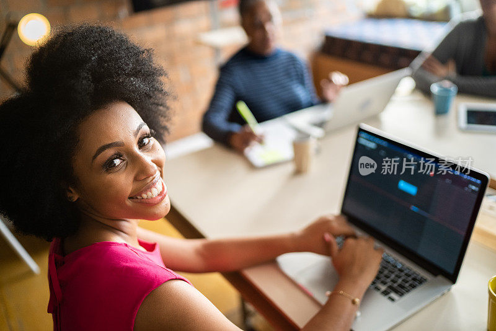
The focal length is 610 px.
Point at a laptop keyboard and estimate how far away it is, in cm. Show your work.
Location: (393, 277)
Opposite edges: (336, 240), (413, 289)
Size in the image = √((413 − 336)² + (289 − 240)²) = 91 px
Physical size ≈ 19.6 cm
Distance = focal length × physical size / size in the image = 610 × 19.6 / 91 = 131.4 cm
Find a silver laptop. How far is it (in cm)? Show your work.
Location: (349, 105)
Opposite edges: (296, 128), (410, 72)
Size in the image = √((410 − 296)² + (128 − 72)²) = 127 px
Physical size ≈ 38.9 cm
Distance = focal length × physical size / size in the image = 610 × 38.9 / 127 = 186.8 cm
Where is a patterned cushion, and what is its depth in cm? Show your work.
Location: (382, 40)
Opposite edges: (323, 45), (441, 36)
Size in the image = √((441 − 323)² + (45 − 36)²) = 118 px
Physical size ≈ 62.1 cm
Distance = focal length × physical size / size in the image = 610 × 62.1 / 118 = 321.0 cm
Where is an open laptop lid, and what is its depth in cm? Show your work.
Location: (414, 199)
Opposite edges: (354, 151), (467, 244)
Size in the image = √((467 − 354)² + (244 − 151)²) = 146 px
Physical size ≈ 31.3 cm
Distance = focal length × physical size / size in the image = 610 × 31.3 / 146 = 130.8 cm
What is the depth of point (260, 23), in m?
2.117
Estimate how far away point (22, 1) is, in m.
2.537
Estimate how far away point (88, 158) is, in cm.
116.2
